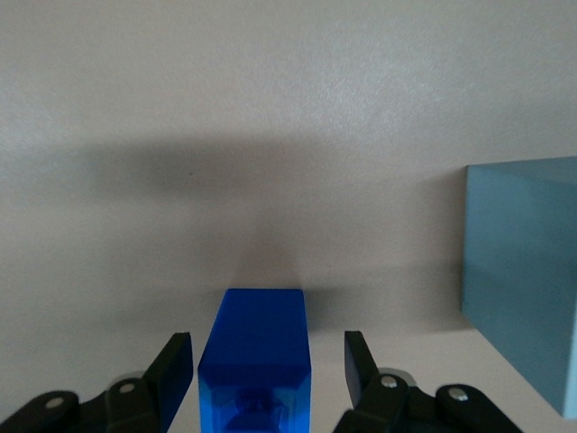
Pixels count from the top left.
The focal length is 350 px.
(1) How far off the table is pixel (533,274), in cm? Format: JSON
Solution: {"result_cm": 6.0}
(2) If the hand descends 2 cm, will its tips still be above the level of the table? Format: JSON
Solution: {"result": true}
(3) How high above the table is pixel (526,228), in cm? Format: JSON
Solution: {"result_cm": 5.4}
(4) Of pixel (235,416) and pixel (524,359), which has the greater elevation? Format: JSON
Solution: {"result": "pixel (235,416)"}
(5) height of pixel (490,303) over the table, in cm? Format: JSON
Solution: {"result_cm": 3.4}
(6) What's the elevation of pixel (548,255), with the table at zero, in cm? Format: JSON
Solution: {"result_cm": 6.7}
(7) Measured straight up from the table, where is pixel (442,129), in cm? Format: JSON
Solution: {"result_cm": 0.0}
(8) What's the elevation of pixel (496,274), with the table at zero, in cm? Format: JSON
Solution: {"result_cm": 3.7}
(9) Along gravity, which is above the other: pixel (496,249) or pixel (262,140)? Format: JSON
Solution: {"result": "pixel (496,249)"}
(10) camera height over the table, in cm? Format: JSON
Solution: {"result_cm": 18.8}
